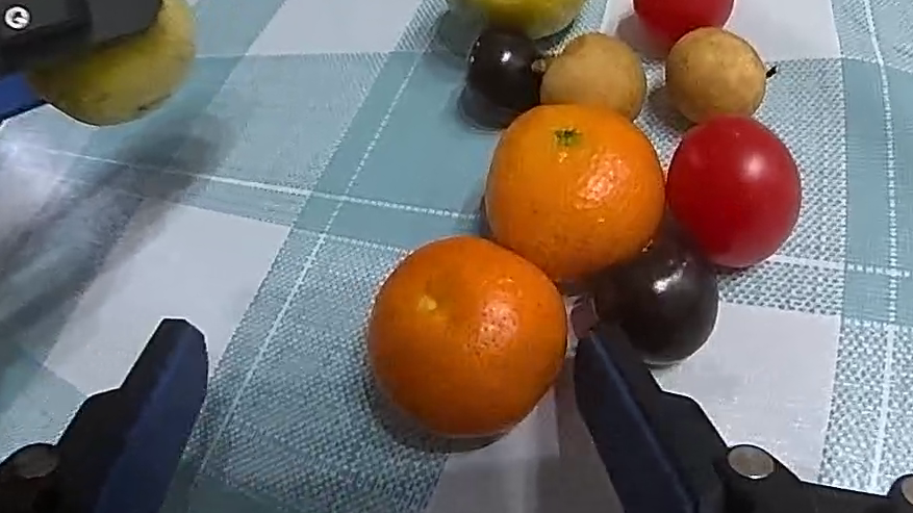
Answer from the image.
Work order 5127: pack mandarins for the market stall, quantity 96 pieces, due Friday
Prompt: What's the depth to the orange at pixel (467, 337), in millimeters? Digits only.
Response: 107

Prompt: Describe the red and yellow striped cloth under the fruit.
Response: The cloth isn't red and yellow; it is a checked cloth in blue-green and white.

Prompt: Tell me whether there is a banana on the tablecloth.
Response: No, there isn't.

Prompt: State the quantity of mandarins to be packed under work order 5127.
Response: 96 pieces

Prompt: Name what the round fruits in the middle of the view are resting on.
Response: A checked tablecloth

